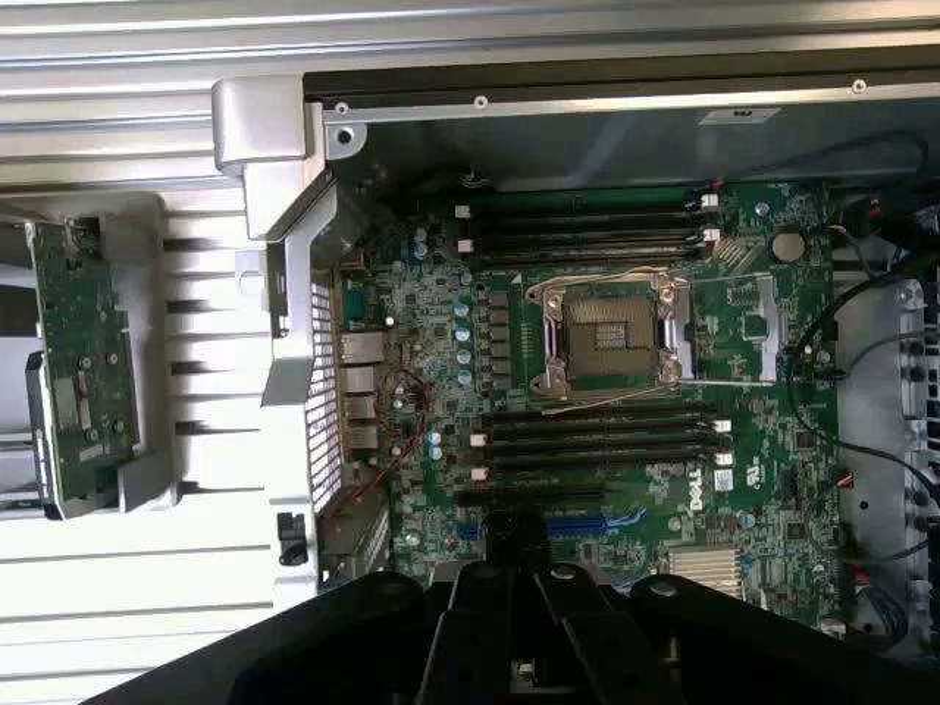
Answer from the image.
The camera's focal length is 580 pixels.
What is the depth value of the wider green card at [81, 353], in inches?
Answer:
Its depth is about 12 in.
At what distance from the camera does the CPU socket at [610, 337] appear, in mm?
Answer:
I'd estimate 357 mm.
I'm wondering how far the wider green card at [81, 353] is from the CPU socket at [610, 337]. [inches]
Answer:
About 12 in, straight-line.
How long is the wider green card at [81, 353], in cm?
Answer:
Somewhere around 16 cm.
